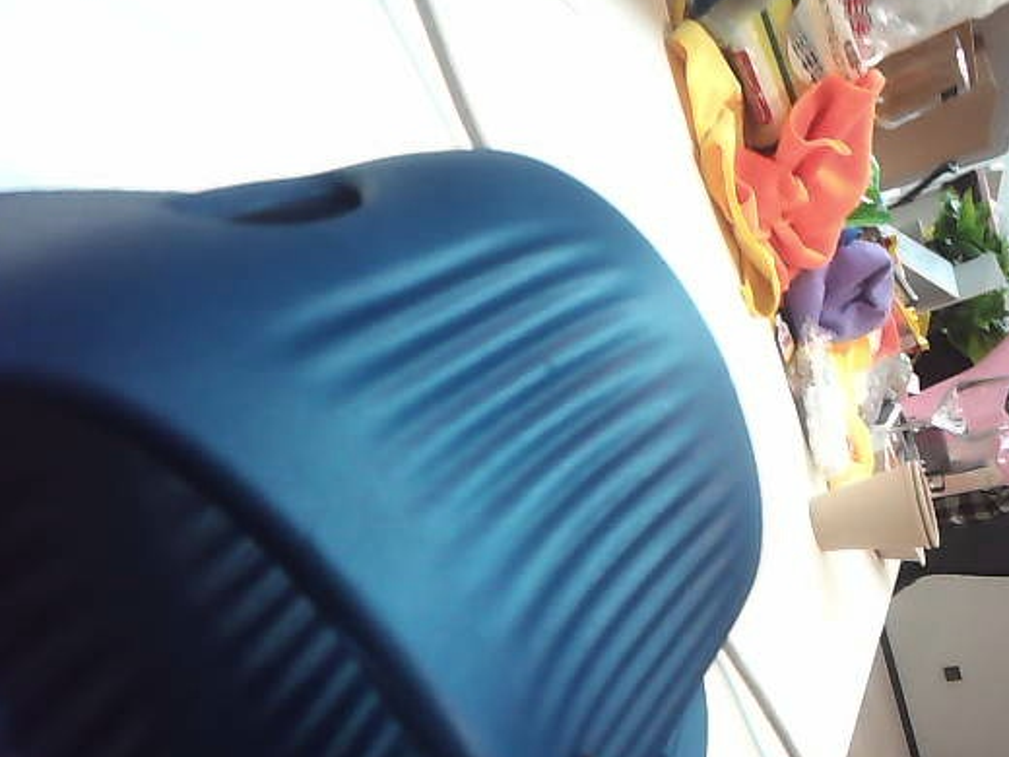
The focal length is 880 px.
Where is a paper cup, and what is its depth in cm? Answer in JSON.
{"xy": [883, 511], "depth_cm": 77.0}
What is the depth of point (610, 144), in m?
0.52
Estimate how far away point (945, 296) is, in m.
1.31
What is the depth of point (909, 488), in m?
0.76
